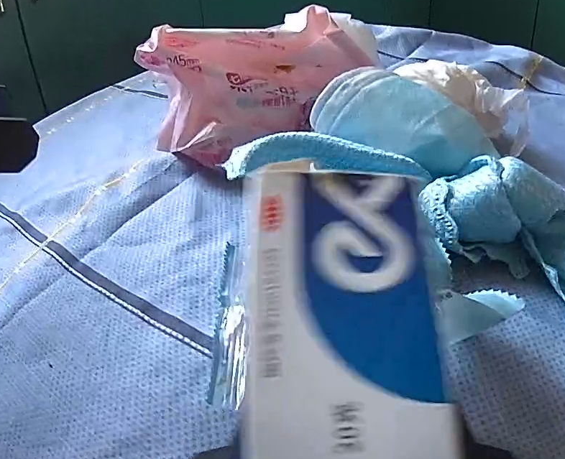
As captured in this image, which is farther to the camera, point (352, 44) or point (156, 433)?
point (352, 44)

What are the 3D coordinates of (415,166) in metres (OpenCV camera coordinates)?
(0.051, -0.026, 0.168)

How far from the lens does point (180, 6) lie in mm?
791

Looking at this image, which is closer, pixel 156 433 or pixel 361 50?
pixel 156 433

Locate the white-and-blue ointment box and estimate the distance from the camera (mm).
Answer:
(361, 447), 73 mm

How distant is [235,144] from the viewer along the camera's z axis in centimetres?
22.5

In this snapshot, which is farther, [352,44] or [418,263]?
[352,44]

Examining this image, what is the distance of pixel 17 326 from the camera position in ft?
0.552

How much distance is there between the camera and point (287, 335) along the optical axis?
8.6 cm

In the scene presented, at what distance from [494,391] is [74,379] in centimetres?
14.6

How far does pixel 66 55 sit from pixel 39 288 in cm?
63.2

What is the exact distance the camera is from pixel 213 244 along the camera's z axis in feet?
0.632

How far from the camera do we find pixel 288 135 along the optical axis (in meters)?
0.164

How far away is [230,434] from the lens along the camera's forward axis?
4.77 inches

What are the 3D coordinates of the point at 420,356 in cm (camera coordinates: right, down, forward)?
(2.7, 2.5, 8.2)

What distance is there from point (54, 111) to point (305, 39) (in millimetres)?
638

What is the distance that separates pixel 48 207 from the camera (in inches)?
9.44
